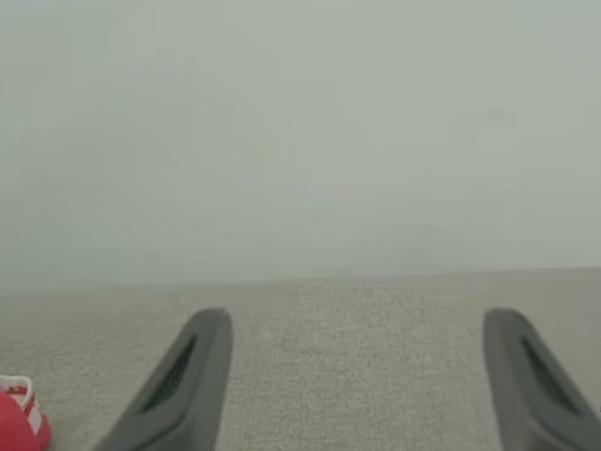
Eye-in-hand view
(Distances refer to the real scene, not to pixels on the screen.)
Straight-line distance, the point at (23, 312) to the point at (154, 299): 0.081 m.
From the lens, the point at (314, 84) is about 0.556 m away.
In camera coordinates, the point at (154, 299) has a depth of 0.410 m.
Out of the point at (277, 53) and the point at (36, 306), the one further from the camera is the point at (277, 53).
